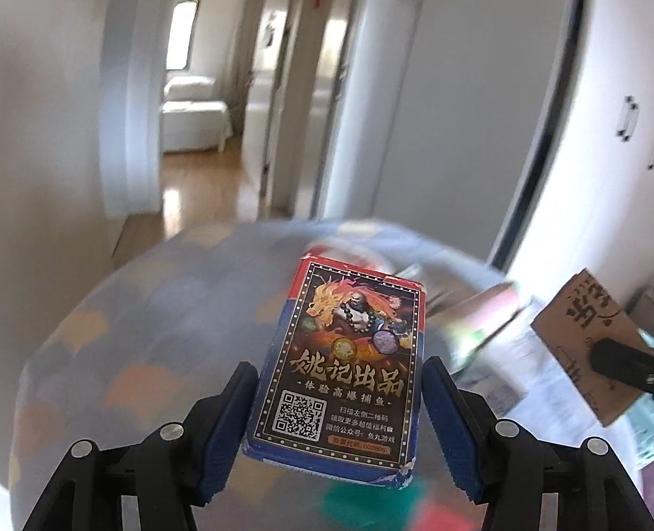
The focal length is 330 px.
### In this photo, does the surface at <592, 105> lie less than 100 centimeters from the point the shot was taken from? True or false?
true

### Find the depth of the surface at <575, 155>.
It's roughly 51.4 centimeters from the lens.

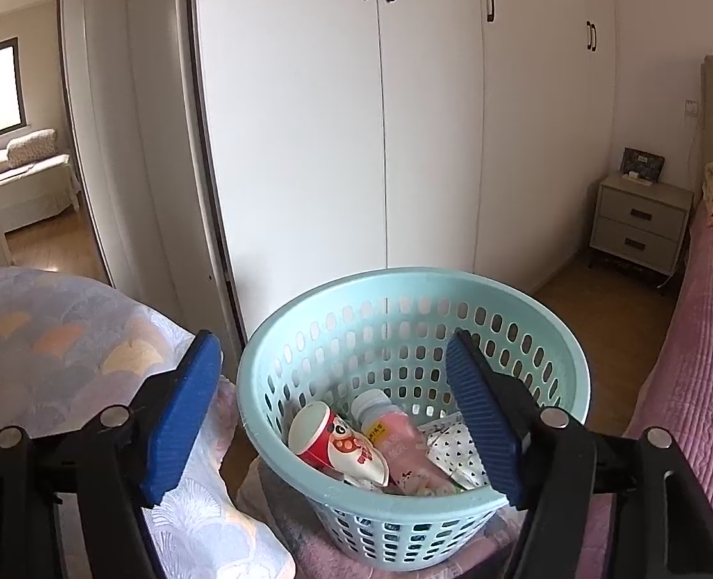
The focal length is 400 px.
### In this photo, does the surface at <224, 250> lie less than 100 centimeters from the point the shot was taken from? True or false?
true

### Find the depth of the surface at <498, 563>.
It's roughly 34.4 centimeters from the lens.

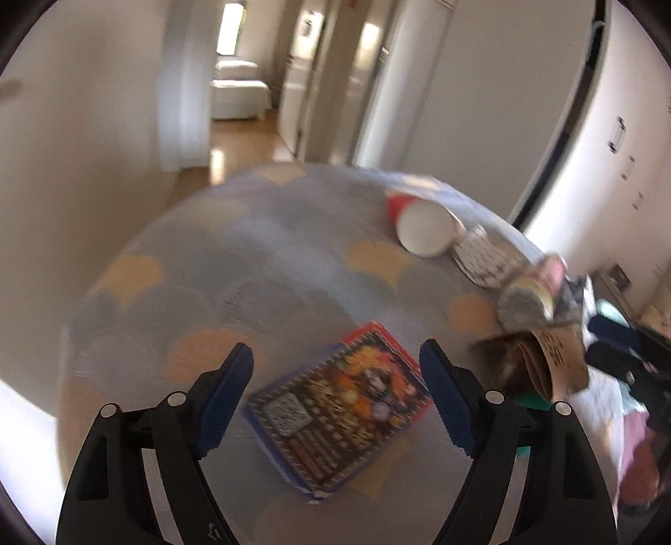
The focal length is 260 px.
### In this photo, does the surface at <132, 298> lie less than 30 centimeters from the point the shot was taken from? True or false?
true

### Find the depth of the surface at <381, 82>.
It's roughly 70.1 centimeters from the lens.

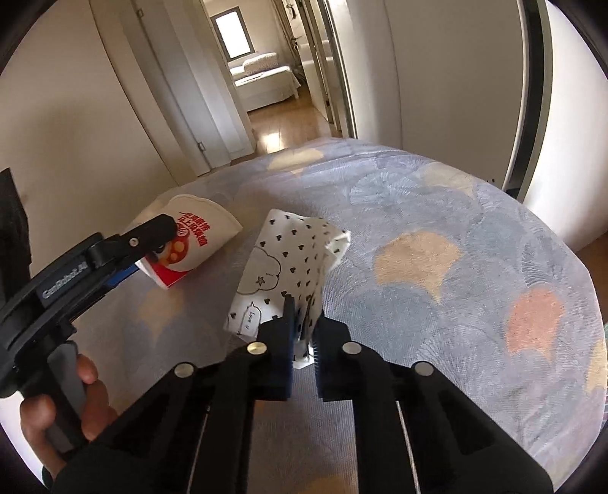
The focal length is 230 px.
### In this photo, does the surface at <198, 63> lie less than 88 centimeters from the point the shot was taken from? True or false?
false

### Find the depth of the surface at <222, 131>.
It's roughly 181.4 centimeters from the lens.

